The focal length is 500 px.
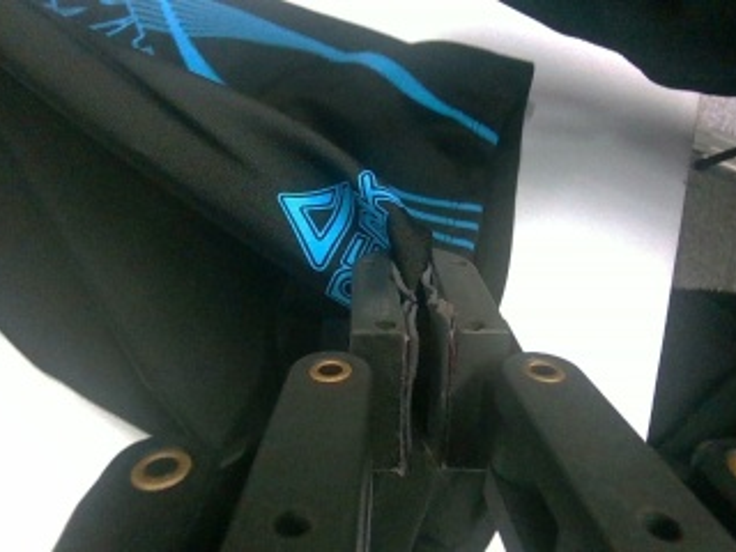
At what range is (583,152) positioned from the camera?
10.05 inches

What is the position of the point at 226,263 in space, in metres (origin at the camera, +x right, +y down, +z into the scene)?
(-0.057, -0.005, 0.202)

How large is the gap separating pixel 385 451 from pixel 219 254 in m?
0.14

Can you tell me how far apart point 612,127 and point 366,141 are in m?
0.14

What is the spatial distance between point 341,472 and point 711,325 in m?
0.29

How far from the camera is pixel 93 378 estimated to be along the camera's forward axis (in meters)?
0.18

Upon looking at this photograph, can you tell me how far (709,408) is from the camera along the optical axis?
0.24m

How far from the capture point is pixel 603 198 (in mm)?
243

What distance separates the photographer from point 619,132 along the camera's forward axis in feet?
0.87

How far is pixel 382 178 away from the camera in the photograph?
22.5cm

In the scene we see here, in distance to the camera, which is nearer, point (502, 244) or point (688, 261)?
point (502, 244)

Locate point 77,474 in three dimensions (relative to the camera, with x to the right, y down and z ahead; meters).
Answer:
(-0.100, 0.069, 0.169)

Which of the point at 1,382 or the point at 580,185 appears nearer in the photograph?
the point at 1,382

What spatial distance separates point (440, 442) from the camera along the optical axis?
3.29 inches

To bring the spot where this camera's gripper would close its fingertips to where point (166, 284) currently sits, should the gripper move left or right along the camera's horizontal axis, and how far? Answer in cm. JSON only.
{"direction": "left", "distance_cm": 8.8}

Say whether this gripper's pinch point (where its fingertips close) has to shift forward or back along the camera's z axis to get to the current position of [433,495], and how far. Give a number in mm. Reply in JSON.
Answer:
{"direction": "forward", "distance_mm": 56}

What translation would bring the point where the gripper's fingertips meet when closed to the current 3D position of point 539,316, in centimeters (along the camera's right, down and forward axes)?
(6.4, 0.9, 9.8)

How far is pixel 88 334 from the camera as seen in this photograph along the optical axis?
0.617 ft

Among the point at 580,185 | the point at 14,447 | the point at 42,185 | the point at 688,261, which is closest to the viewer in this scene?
the point at 14,447

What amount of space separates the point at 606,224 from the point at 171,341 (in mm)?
200

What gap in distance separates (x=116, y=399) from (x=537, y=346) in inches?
6.45

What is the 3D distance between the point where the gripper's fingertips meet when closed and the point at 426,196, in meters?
0.12

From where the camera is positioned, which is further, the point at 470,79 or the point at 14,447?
the point at 470,79

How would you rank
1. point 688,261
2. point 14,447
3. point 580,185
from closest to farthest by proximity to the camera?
point 14,447 < point 580,185 < point 688,261

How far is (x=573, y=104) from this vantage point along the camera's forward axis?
27.0cm

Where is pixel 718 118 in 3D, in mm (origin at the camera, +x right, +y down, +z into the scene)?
(792, -356, 1129)

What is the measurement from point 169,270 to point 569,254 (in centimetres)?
17.4
